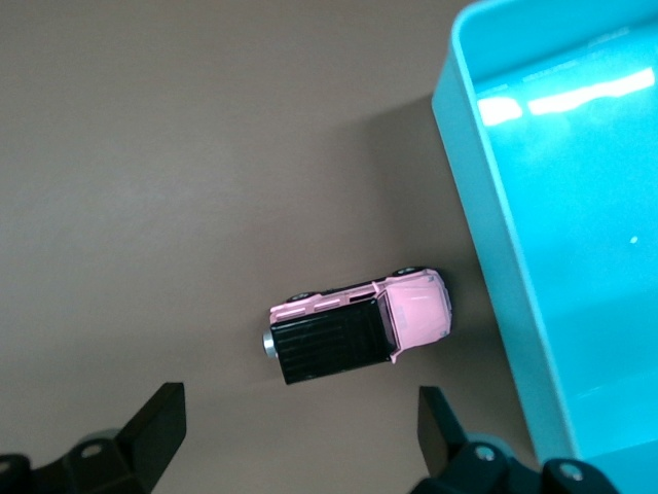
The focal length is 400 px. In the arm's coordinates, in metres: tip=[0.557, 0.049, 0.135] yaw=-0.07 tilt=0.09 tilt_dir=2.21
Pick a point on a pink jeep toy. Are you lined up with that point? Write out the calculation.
Pink jeep toy: pixel (341, 329)
Going straight down, the gripper lands at: (322, 331)
Offset right in the image ≈ 0.013 m
Offset up in the image ≈ 0.001 m
Image right, in the arm's axes = (cos(yaw), sin(yaw)) = (cos(-0.07), sin(-0.07)) = (0.998, -0.070)
Image up, in the arm's axes = (-sin(yaw), cos(yaw)) = (0.070, 0.998)
Move = offset right × image right + offset up × image up = 0.013 × (0.998, -0.070) + 0.001 × (0.070, 0.998) = (0.013, 0.000) m
Target = tip + move = (0.557, 0.049) + (0.013, 0.000) = (0.570, 0.049) m
Distance to move = √(0.013² + 0.000²) = 0.013 m
Lined up (within 0.02 m)? 0.013 < 0.02, so yes
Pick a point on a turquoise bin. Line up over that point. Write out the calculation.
Turquoise bin: pixel (545, 103)
Going straight down, the gripper lands at: (322, 331)
Offset right in the image ≈ 0.160 m
Offset up in the image ≈ 0.156 m
Image right, in the arm's axes = (cos(yaw), sin(yaw)) = (cos(-0.07), sin(-0.07)) = (0.998, -0.070)
Image up, in the arm's axes = (-sin(yaw), cos(yaw)) = (0.070, 0.998)
Move = offset right × image right + offset up × image up = 0.160 × (0.998, -0.070) + 0.156 × (0.070, 0.998) = (0.171, 0.144) m
Target = tip + move = (0.557, 0.049) + (0.171, 0.144) = (0.728, 0.193) m
Distance to move = √(0.171² + 0.144²) = 0.224 m
Lined up already (within 0.02 m)? 0.224 ≥ 0.02, so no
